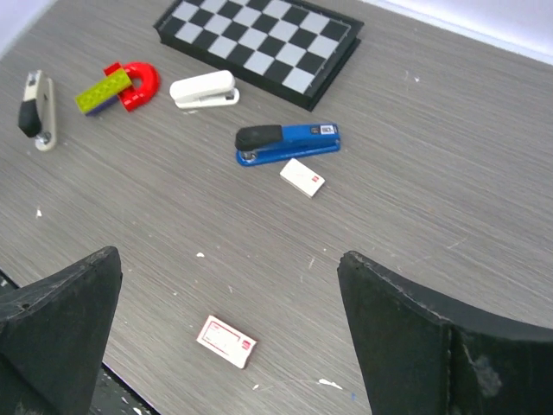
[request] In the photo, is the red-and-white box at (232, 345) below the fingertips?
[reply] Yes.
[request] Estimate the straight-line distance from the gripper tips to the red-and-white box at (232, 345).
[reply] Approximately 34.6 centimetres.
